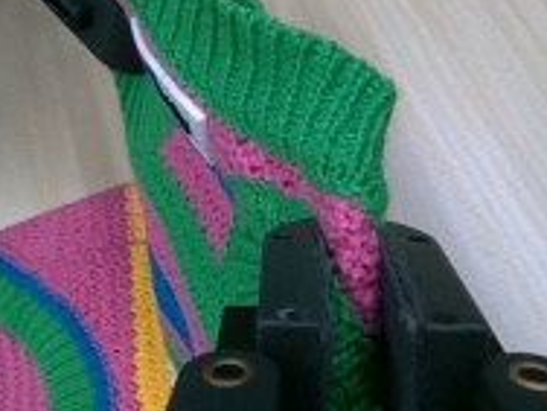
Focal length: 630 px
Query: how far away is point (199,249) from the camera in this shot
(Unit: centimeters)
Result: The distance from the camera to point (199,249) comes out to 16.7 cm.
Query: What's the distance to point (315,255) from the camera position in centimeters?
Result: The picture puts point (315,255) at a depth of 9.1 cm.
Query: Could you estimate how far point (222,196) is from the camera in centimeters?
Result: Seen from the camera, point (222,196) lies at a depth of 14.6 cm.
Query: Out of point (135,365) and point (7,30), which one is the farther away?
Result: Seen from the camera, of point (135,365) and point (7,30) the further one is point (7,30).
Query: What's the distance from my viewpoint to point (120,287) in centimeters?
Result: The range from the camera to point (120,287) is 23.7 cm.
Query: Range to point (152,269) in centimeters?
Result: The depth of point (152,269) is 22.6 cm.
